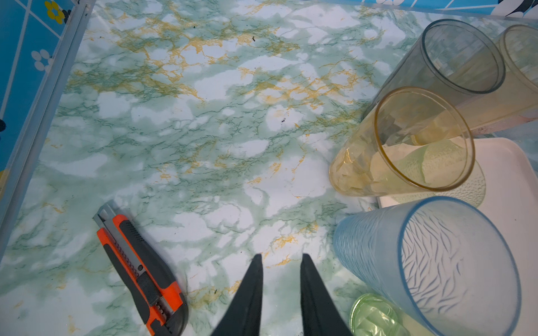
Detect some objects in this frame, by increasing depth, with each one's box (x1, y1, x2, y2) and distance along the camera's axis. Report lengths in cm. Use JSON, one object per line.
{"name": "blue plastic cup", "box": [334, 197, 521, 336], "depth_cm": 16.9}
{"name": "orange black utility knife", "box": [94, 204, 188, 336], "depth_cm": 19.9}
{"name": "amber transparent cup", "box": [329, 87, 475, 196], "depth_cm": 19.9}
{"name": "green transparent cup", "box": [349, 293, 411, 336], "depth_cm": 22.4}

